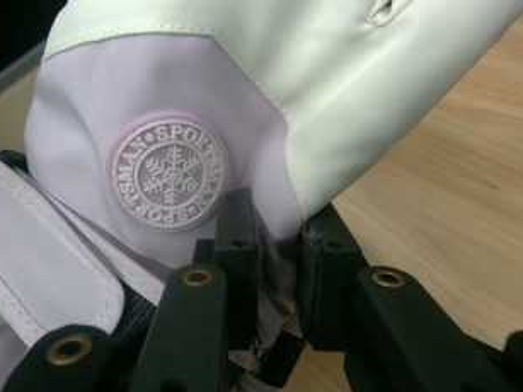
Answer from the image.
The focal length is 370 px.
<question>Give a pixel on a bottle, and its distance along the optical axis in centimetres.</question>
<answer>I don't see any bottle in this image.</answer>
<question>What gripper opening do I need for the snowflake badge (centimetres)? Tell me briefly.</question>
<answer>Maybe 2.6 centimeters.</answer>
